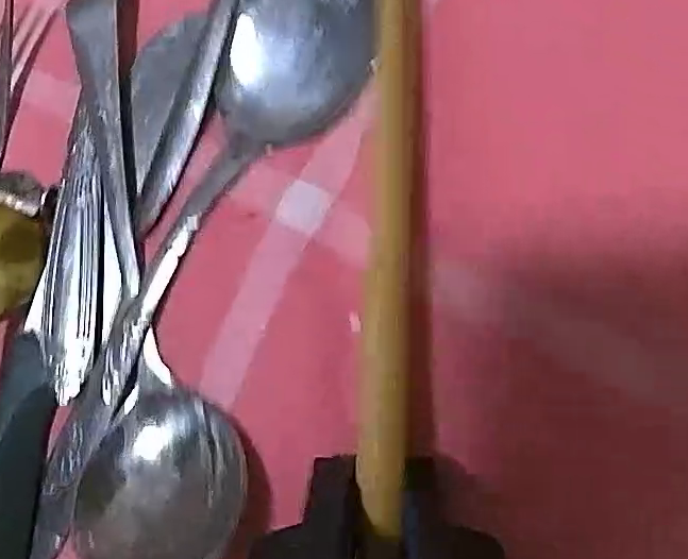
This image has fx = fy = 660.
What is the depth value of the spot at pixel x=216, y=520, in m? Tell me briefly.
The depth of the spot at pixel x=216, y=520 is 0.127 m.
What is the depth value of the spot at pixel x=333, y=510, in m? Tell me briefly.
The depth of the spot at pixel x=333, y=510 is 0.098 m.
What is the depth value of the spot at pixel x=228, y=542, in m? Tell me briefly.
The depth of the spot at pixel x=228, y=542 is 0.126 m.
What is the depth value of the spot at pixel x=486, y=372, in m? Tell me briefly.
The depth of the spot at pixel x=486, y=372 is 0.116 m.
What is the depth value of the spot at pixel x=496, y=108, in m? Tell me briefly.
The depth of the spot at pixel x=496, y=108 is 0.124 m.
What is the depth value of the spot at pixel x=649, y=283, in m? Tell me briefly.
The depth of the spot at pixel x=649, y=283 is 0.110 m.
